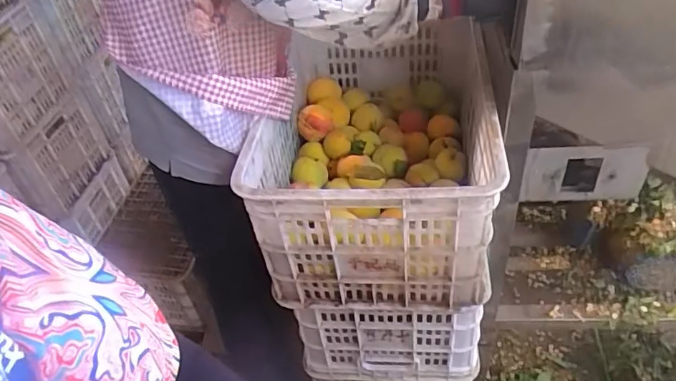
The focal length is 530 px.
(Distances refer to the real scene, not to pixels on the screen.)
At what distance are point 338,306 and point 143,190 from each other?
49.03 inches

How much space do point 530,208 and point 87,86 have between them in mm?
1394

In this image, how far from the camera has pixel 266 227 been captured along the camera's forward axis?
722mm

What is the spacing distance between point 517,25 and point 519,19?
23mm

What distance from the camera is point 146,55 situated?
72.5 cm

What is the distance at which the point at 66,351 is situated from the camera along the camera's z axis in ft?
0.85

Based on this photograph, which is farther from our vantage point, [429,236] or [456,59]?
[456,59]

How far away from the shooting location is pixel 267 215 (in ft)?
2.29

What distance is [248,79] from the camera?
71.7 cm

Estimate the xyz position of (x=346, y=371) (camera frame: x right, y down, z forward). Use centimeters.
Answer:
(1.8, 35.9, 104.5)

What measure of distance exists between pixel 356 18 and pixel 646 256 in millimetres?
770

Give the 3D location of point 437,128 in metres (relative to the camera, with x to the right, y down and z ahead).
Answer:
(0.197, -0.122, 1.037)

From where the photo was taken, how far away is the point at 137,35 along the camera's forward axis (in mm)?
721

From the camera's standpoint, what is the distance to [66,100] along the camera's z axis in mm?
1514

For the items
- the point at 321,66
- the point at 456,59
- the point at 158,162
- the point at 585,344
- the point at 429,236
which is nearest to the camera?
the point at 429,236

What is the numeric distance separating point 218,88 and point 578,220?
3.457 feet

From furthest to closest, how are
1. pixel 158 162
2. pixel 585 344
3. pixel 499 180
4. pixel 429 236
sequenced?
pixel 585 344 → pixel 158 162 → pixel 429 236 → pixel 499 180

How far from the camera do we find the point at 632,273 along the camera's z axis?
3.509ft

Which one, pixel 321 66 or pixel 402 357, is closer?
pixel 402 357

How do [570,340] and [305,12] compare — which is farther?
[570,340]

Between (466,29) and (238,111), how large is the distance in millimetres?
420

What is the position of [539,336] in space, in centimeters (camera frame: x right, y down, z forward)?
(58.3, 42.1, 151.9)

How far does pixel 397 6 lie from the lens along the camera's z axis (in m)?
0.67
